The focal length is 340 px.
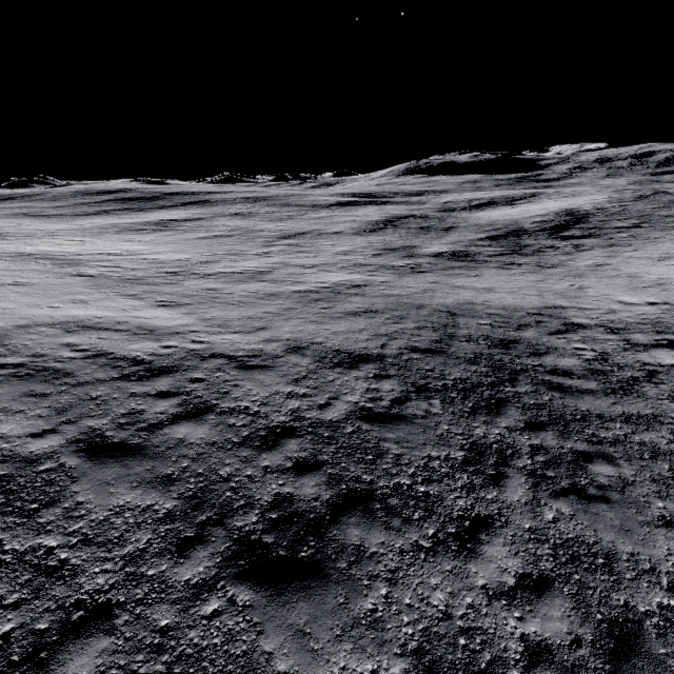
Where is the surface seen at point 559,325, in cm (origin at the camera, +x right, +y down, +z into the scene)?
(916, -45, 1386)

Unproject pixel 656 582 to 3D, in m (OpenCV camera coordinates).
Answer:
(5.02, 3.87, 5.30)

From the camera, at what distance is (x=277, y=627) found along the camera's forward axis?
446 centimetres

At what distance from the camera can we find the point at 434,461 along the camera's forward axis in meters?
7.25

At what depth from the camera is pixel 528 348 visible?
1209cm

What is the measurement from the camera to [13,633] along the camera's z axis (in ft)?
13.3

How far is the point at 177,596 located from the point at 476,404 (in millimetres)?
7658

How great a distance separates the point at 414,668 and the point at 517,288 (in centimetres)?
1796

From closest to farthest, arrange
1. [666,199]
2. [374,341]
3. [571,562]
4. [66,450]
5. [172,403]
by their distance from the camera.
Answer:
[571,562] → [66,450] → [172,403] → [374,341] → [666,199]

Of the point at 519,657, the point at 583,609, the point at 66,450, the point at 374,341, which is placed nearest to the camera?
the point at 519,657

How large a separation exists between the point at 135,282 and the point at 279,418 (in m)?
13.1

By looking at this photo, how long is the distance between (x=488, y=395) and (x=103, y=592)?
9082 mm

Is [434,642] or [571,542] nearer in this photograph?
[434,642]

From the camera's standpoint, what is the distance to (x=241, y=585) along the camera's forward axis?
15.9ft

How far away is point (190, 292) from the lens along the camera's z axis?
15.8 m

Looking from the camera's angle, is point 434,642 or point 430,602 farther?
point 430,602

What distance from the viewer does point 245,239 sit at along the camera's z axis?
103 ft

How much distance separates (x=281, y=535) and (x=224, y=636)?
4.80 feet

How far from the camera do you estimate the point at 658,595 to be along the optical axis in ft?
16.9

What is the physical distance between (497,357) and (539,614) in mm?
7810

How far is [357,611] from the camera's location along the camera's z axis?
15.5 feet

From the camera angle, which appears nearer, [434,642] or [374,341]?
[434,642]

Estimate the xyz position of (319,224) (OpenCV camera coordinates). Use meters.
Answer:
(-2.02, -13.06, 39.25)
